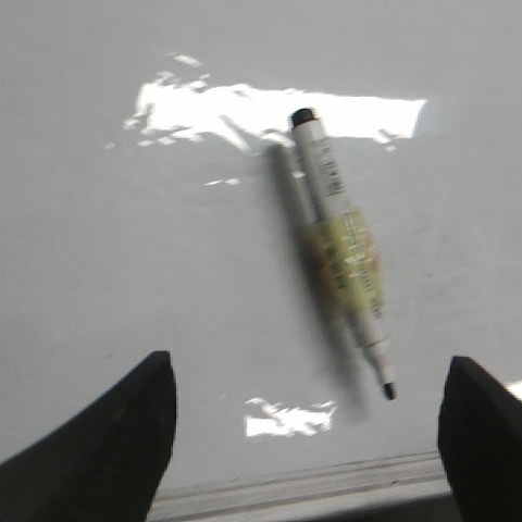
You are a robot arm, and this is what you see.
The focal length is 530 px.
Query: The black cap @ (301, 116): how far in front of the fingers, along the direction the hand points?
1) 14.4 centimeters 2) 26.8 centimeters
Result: 1) 14.4 centimeters
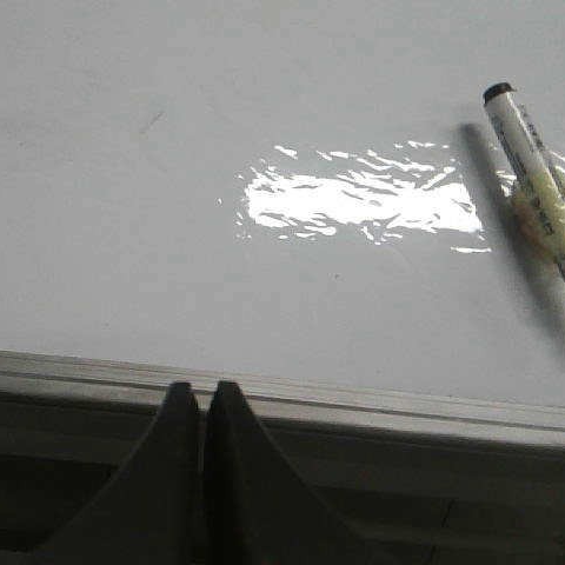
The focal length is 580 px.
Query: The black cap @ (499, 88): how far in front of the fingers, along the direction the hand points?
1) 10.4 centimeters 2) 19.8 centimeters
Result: 2) 19.8 centimeters
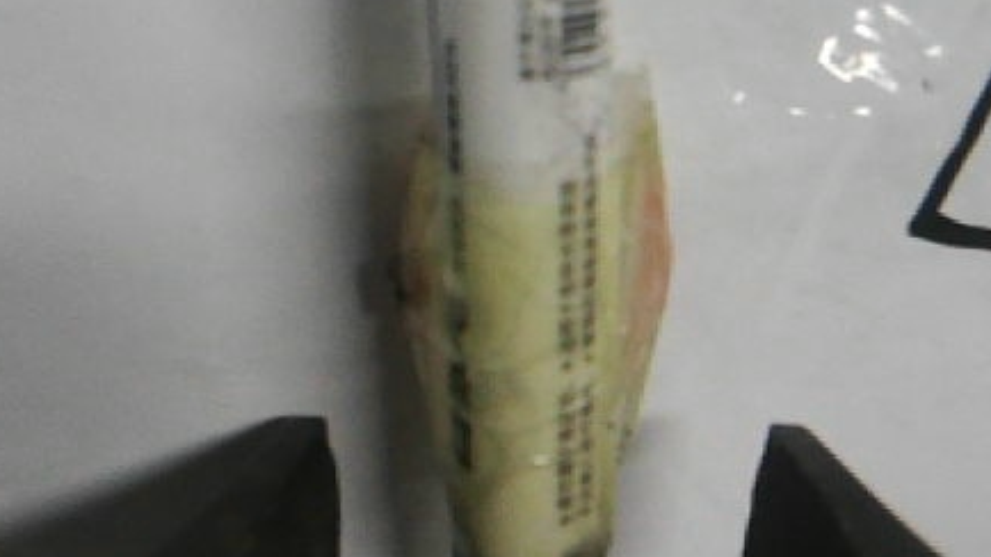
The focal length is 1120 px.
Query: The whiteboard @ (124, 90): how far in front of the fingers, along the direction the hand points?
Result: 0.7 centimeters.
